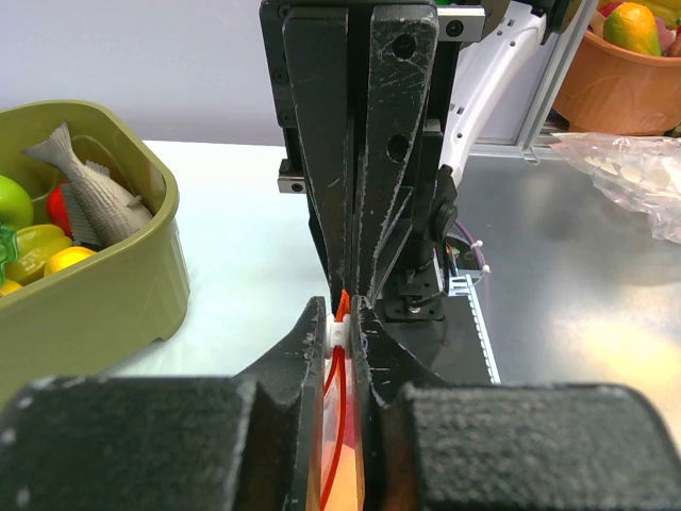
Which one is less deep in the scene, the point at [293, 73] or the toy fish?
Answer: The point at [293, 73].
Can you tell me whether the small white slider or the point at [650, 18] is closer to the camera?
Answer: The small white slider.
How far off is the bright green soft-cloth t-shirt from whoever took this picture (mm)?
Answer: I can't tell, because I don't see any bright green soft-cloth t-shirt.
